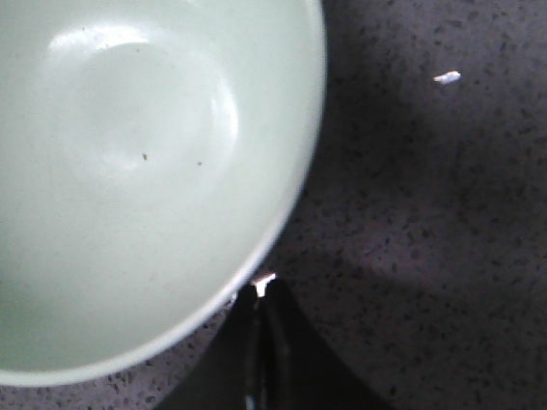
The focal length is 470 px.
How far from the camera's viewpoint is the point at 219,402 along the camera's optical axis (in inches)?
2.67

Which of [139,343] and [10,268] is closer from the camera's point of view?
[139,343]

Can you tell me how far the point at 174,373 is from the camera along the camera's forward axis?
6.03 inches

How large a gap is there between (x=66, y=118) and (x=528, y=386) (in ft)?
0.526

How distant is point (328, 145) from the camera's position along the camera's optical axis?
0.490 feet

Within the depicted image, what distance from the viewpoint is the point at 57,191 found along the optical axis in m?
0.148

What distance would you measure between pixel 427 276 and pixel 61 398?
0.124 meters

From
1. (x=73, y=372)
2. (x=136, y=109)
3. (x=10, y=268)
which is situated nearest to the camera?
(x=73, y=372)

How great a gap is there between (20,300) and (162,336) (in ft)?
0.175

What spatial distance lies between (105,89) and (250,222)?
7.6 cm

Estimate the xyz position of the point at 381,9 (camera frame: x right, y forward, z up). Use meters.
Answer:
(0.034, 0.149, 0.061)

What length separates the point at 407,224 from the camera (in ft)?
0.474

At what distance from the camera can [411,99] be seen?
146 mm

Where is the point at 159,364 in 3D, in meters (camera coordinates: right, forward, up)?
(-0.037, 0.154, -0.051)

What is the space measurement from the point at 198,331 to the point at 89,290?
0.129 ft

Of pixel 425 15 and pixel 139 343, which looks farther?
pixel 425 15

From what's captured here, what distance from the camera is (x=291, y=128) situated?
108 mm

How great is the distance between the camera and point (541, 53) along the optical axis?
0.464 feet

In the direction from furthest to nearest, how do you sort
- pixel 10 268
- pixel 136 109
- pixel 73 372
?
pixel 136 109
pixel 10 268
pixel 73 372

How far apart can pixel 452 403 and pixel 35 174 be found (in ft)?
0.468

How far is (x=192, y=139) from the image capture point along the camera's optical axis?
0.488 feet

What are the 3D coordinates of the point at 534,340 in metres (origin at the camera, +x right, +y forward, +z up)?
(0.073, 0.138, -0.038)

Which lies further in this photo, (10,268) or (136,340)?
(10,268)
